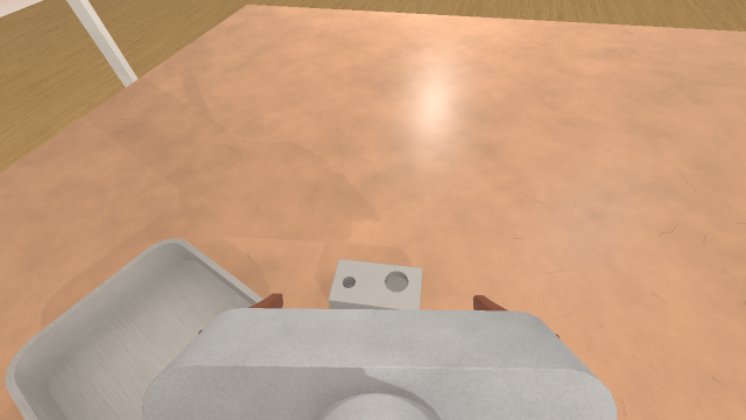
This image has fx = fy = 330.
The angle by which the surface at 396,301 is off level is 1°.
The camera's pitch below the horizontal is 50°.
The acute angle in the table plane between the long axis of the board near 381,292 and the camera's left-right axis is 9°.
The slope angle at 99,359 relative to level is 0°.
